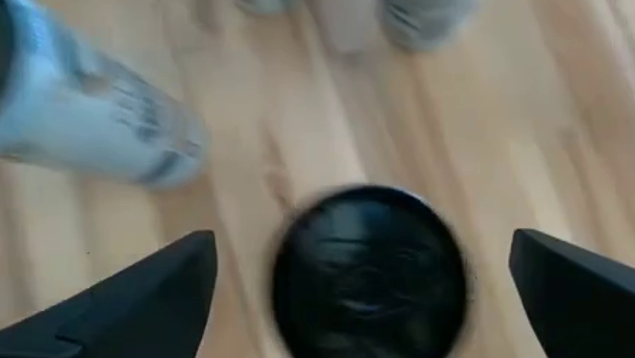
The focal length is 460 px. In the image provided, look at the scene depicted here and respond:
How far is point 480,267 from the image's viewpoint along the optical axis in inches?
10.55

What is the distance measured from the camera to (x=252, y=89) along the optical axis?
0.294 meters

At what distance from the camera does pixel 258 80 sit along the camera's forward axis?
0.294 m

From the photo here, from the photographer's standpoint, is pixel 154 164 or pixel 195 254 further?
pixel 154 164

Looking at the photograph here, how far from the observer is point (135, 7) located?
309 mm

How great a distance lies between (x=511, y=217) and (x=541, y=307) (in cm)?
18.9

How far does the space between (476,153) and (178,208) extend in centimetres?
18.5

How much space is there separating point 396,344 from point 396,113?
0.608ft

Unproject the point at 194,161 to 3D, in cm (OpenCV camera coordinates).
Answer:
(-7.4, -1.0, 28.0)

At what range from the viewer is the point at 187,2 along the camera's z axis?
0.305 meters

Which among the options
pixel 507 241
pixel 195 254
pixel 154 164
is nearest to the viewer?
pixel 195 254

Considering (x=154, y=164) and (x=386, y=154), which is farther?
(x=386, y=154)

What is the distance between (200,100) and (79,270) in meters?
0.131

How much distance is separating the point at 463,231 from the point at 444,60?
0.345 ft

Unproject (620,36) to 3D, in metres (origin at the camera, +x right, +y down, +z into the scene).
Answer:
(0.184, -0.087, 0.273)

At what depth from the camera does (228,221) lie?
286 millimetres

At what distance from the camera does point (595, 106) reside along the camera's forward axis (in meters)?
0.270

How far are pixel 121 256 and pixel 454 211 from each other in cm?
20.6

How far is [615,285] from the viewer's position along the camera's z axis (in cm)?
7.4

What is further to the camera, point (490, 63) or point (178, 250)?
point (490, 63)

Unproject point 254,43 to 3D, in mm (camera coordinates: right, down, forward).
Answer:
(-41, -87, 297)

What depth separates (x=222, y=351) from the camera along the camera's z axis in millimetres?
278

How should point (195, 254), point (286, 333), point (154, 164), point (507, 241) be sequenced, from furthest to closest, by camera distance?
point (507, 241) > point (154, 164) > point (286, 333) > point (195, 254)
